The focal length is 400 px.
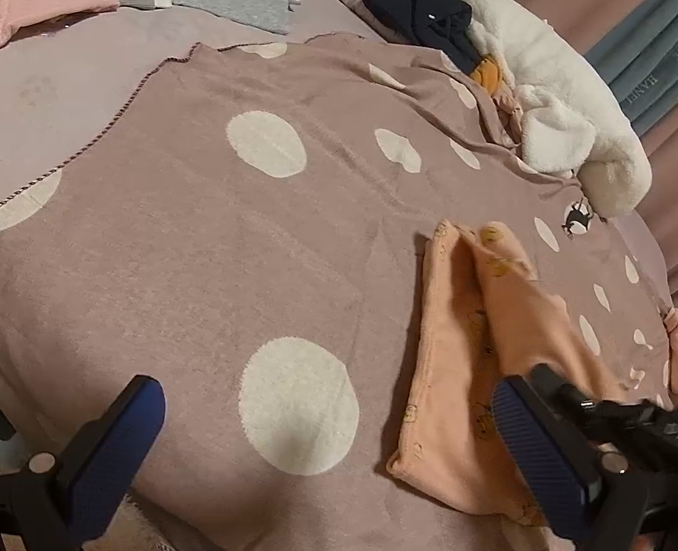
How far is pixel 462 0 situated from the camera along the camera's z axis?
2.036 ft

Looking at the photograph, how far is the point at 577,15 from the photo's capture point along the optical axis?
0.923m

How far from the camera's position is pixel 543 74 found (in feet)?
1.900

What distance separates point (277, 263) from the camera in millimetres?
208

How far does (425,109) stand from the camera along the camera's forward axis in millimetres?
474

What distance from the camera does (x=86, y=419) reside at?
13.1 cm

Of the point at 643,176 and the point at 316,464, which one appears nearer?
the point at 316,464

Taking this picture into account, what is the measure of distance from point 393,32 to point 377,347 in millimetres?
613

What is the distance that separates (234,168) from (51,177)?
0.112 metres

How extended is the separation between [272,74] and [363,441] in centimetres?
30.7

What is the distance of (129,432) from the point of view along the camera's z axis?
0.083 meters

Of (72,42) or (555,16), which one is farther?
(555,16)

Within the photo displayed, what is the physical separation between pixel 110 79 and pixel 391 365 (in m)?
0.255

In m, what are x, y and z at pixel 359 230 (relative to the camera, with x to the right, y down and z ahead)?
(0.014, -0.031, 0.266)

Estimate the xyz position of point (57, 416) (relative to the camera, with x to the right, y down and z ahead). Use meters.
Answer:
(-0.130, 0.067, 0.138)

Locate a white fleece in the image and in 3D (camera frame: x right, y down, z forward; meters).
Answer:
[555, 91], at (0.399, -0.334, 0.577)

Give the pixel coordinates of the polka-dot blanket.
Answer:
(179, 245)

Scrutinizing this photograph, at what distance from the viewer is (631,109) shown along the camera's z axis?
101.2 centimetres

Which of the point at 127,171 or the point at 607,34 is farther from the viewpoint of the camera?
the point at 607,34
